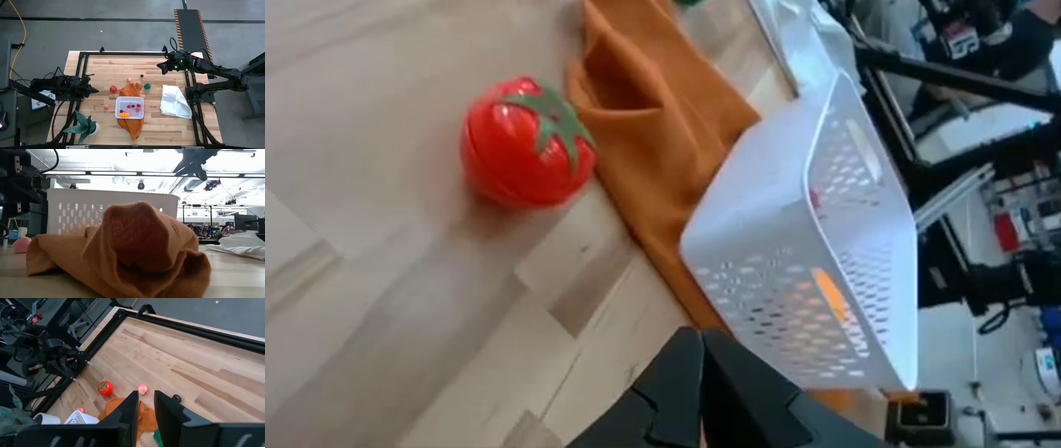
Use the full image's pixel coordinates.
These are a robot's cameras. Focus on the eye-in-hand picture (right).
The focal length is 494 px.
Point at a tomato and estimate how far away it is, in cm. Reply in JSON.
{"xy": [528, 141], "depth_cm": 18.6}
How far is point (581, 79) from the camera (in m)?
0.272
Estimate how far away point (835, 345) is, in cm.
26.5
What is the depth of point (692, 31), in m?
0.393
